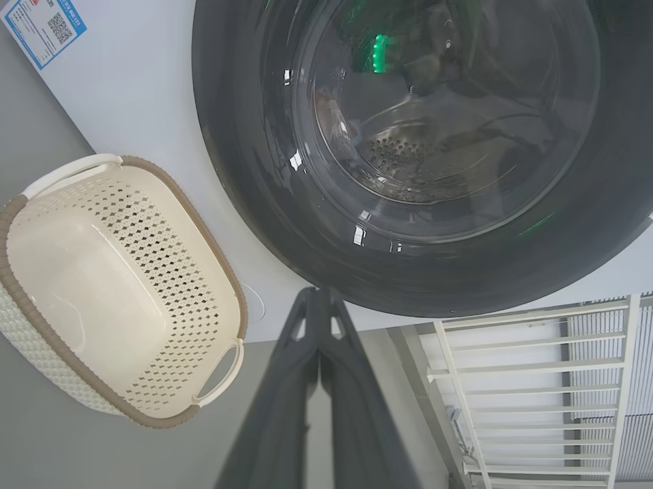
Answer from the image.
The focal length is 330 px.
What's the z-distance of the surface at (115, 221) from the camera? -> Roughly 18.1 inches
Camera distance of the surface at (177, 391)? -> Roughly 16.2 inches
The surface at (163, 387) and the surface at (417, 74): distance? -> Roughly 18.7 inches
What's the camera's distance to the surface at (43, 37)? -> Roughly 14.7 inches
